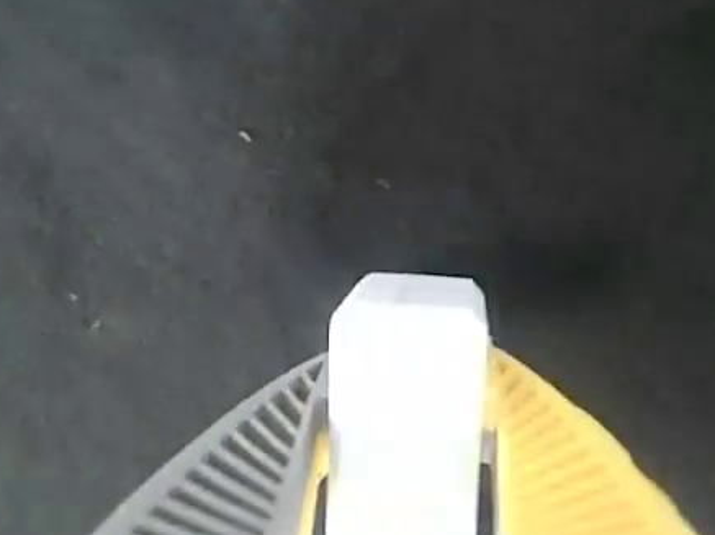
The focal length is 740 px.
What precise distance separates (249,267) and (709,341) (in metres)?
0.09

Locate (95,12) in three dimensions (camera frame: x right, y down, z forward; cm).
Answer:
(-4.6, -4.5, 13.5)

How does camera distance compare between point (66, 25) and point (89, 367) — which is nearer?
point (66, 25)

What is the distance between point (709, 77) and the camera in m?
0.12

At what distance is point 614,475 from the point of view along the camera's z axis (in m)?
0.10

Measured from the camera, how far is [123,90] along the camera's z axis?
0.14 metres

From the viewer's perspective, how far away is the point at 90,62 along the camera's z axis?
13.8 centimetres

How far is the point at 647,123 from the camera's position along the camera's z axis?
0.395ft

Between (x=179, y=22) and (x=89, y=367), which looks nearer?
(x=179, y=22)

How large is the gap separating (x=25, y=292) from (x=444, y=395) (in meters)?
0.09

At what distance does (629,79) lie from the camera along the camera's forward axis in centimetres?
11.9

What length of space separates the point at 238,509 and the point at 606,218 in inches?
3.03

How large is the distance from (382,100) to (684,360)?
71mm

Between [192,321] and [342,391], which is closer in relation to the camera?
[342,391]

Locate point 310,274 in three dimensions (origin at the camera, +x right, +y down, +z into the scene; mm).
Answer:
(-9, 1, 141)

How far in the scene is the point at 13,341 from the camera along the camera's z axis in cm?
15.9

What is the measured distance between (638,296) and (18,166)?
0.388 feet

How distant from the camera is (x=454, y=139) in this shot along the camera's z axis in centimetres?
12.8

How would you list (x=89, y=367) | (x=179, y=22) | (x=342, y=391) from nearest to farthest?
1. (x=342, y=391)
2. (x=179, y=22)
3. (x=89, y=367)

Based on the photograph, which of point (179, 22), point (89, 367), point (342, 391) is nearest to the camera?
point (342, 391)

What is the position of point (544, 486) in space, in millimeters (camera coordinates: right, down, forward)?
(24, 28, 93)

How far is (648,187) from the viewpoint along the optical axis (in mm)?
123

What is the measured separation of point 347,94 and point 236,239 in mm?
35
